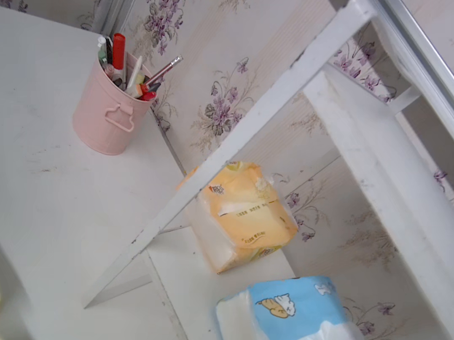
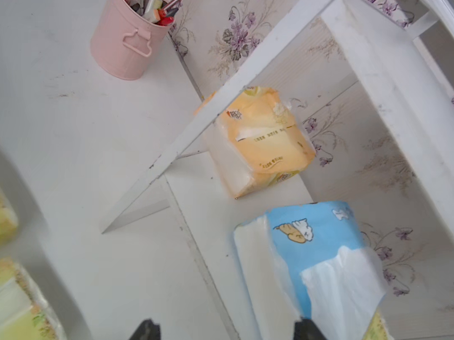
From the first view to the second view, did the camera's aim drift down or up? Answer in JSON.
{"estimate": "down"}

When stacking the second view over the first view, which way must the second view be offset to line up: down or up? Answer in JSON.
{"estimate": "down"}

